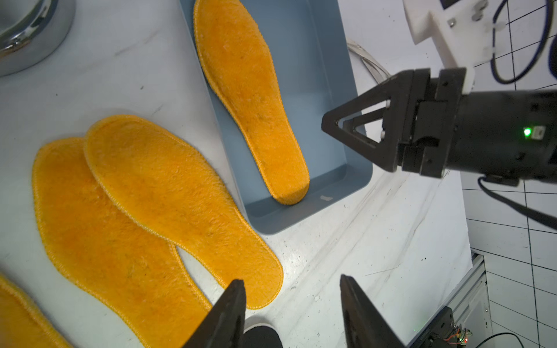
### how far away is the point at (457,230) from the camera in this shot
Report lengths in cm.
Roughly 47.1 cm.

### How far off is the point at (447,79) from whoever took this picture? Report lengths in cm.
Approximately 12.3 cm.

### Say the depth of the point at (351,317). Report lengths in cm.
The point at (351,317) sits about 7.6 cm away.

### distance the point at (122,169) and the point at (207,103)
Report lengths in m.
0.097 m or so.

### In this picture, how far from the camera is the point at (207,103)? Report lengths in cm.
20.9 cm.

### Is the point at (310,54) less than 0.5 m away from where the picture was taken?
yes

